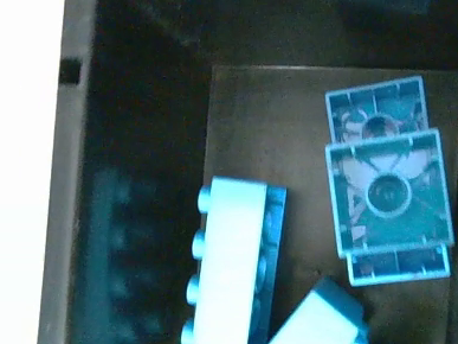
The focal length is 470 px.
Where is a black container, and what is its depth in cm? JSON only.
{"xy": [208, 40], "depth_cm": 16.0}
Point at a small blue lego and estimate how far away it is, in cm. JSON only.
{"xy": [400, 266], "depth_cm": 14.6}
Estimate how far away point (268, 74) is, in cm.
18.3
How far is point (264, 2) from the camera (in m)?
0.130
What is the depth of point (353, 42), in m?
0.152
